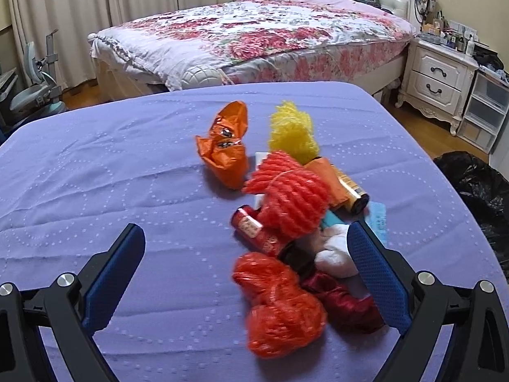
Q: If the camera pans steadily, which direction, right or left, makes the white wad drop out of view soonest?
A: left
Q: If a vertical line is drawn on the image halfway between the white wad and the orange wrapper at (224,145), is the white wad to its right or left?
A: right
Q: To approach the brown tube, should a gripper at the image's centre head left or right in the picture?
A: right
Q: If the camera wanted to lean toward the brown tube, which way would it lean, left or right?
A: right
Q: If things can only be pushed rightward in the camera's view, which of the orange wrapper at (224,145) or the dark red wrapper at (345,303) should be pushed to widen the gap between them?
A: the dark red wrapper
